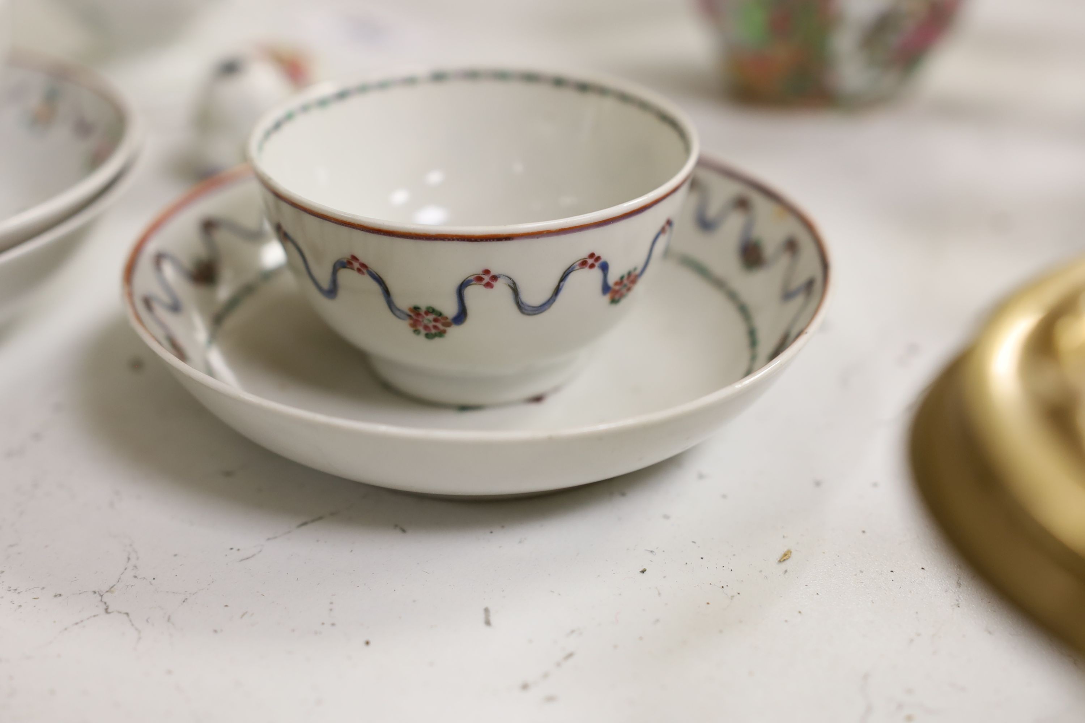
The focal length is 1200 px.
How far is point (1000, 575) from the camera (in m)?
0.234
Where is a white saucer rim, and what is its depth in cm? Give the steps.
Pixel: (462, 433)
Edge pixels: (131, 325), (804, 342)
Size in pixels = √((804 − 131)² + (342 − 325)²) = 673 px
Real size ≈ 12.6 cm
Distance = focal length × real size ÷ size in pixels = 1200 × 12.6 ÷ 673 = 22.5 cm
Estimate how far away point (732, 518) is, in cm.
24.5
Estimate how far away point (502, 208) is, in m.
0.314
